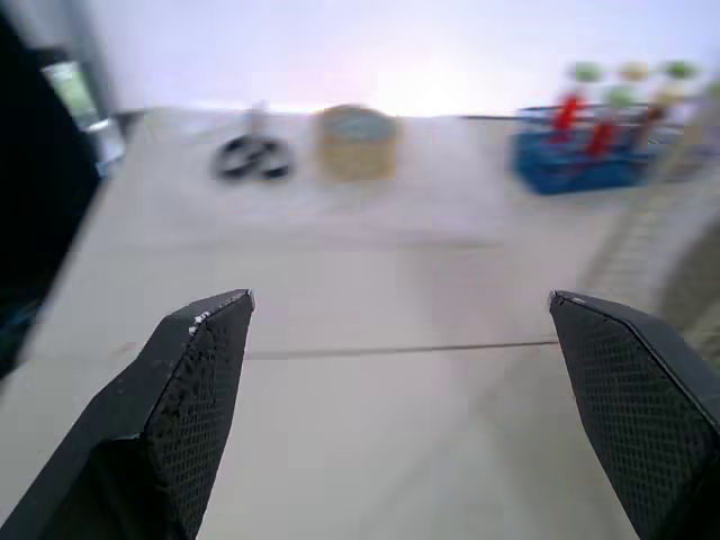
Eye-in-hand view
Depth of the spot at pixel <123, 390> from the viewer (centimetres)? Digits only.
6.1
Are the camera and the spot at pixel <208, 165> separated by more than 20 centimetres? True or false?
True.
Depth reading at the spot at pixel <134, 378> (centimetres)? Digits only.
6.3
